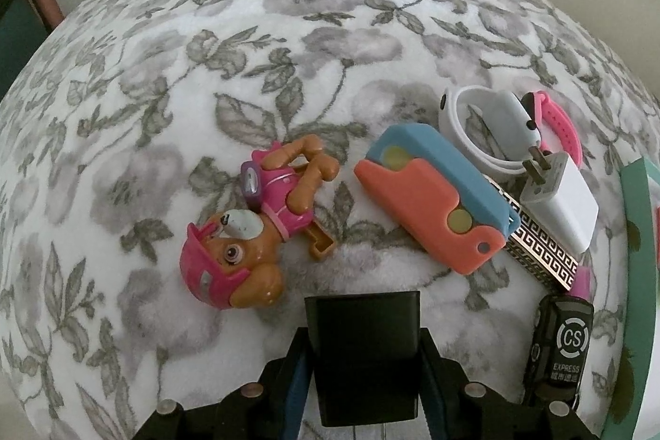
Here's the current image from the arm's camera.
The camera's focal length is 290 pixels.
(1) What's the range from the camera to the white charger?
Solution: About 4.5 inches
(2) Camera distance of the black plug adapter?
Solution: About 3.9 inches
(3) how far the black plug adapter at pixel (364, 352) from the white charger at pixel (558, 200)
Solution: About 4.4 inches
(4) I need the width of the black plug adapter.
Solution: About 1.5 inches
